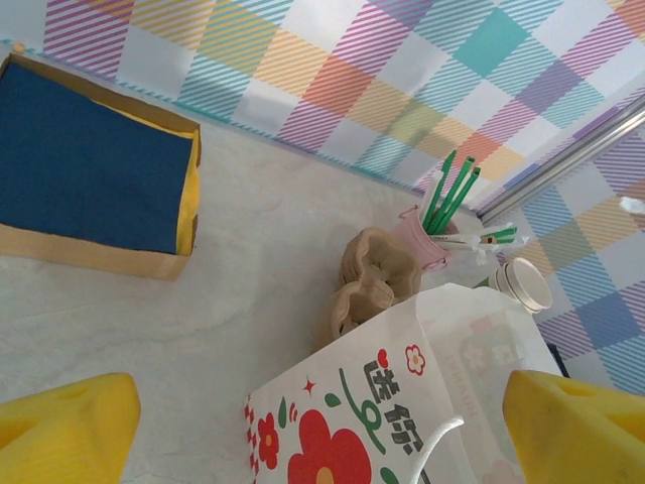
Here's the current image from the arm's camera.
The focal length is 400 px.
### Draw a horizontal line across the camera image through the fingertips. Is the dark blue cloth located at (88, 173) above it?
yes

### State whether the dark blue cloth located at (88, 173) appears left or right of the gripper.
left

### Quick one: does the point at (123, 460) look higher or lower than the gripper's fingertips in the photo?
lower

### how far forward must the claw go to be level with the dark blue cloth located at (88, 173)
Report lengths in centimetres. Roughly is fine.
34 cm

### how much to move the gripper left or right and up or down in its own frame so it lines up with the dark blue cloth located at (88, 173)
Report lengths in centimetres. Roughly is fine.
left by 24 cm and down by 4 cm

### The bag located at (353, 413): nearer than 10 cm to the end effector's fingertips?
no

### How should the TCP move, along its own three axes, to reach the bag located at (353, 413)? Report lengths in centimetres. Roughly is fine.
right by 2 cm, down by 15 cm and forward by 12 cm

